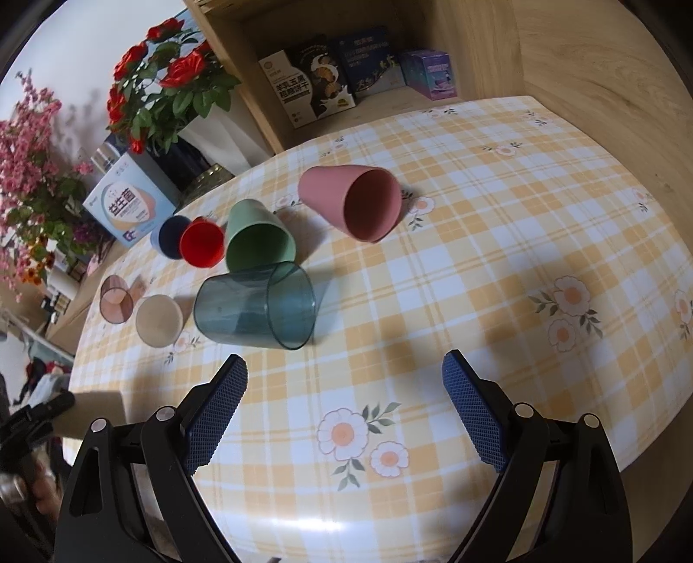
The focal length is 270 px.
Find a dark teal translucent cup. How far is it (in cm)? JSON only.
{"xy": [263, 305], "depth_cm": 17.6}
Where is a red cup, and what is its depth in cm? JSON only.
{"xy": [203, 237], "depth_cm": 32.8}
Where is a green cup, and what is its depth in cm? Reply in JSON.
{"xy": [258, 239], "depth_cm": 28.5}
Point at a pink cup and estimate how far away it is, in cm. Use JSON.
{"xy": [359, 200], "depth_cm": 27.1}
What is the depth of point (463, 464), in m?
0.133
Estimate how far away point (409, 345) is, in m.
0.193
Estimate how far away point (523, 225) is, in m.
0.211
